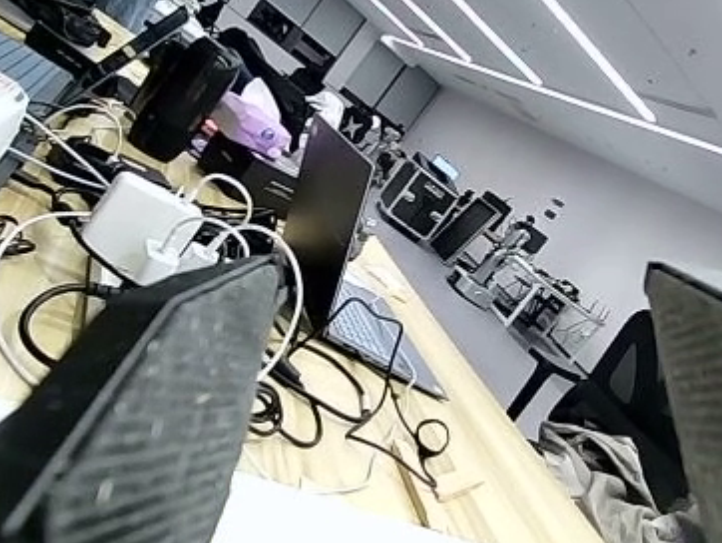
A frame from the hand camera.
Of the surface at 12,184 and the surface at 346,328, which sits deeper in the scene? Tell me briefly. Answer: The surface at 346,328 is further away.
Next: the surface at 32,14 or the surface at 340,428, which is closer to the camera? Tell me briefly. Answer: The surface at 340,428, by the look of it.
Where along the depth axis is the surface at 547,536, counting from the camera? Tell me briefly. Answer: Its depth is about 72.2 cm.
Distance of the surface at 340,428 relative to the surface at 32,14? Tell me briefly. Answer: Straight line: 108.3 cm.
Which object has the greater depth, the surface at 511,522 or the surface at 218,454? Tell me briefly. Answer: My answer is the surface at 511,522.
